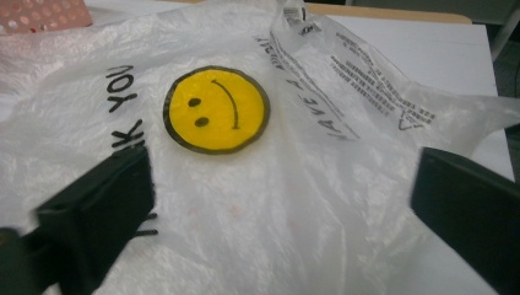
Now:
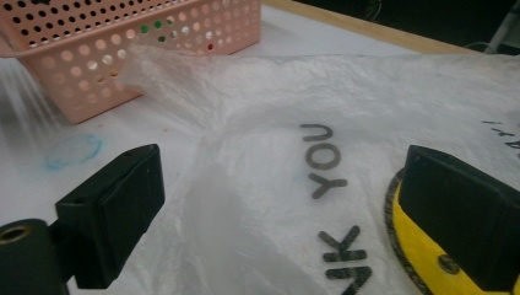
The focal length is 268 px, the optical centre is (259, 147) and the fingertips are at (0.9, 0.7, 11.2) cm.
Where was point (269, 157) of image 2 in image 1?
[76, 96]
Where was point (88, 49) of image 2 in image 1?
out of view
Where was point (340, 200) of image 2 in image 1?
[130, 107]
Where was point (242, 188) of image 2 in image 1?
[50, 122]
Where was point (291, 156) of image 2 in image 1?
[95, 90]
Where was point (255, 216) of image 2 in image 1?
[60, 137]
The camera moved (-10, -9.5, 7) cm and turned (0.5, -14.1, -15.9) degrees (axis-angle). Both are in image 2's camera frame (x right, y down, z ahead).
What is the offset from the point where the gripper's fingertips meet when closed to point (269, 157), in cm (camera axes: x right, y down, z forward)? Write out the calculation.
In image 1: (76, 96)
Lens distortion: small
With the camera's turn undone = (76, 96) rotated by (-0.5, 14.1, 15.9) degrees = (177, 70)
Parallax in x = 177 − 269 = -92 px
Pixels from centre = 177 − 259 = -82 px
Depth = (focal length × move right − pixels from centre × move ahead) ÷ parallax = (268 × (-10) − (-82) × 7) ÷ (-92) = (-2680 − (-574)) ÷ (-92) = -2106 ÷ (-92) = 22.9 cm
Right of the camera = (x − centre x) × depth ÷ focal length = (269 − 259) × 22.9 ÷ 268 = 0.9 cm
Down from the camera = (y − centre y) × depth ÷ focal length = (157 − 147) × 22.9 ÷ 268 = 0.9 cm
Offset = (right, down, depth) − fingertips = (0.9, 0.9, 22.9) − (0.9, 0.7, 11.2) = (0.0, 0.2, 11.7) cm
Between the fingers? no
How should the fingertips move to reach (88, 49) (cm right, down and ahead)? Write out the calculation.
In image 1: out of view, so can't triangulate
Estimated depth ≈ 24.2 cm
Right of the camera ≈ -15.6 cm
Down from the camera ≈ -8.9 cm
Offset = (right, down, depth) − fingertips = (-15.6, -8.9, 24.2) − (0.9, 0.7, 11.2) = (-16.5, -9.6, 13.0) cm
Between the fingers? no
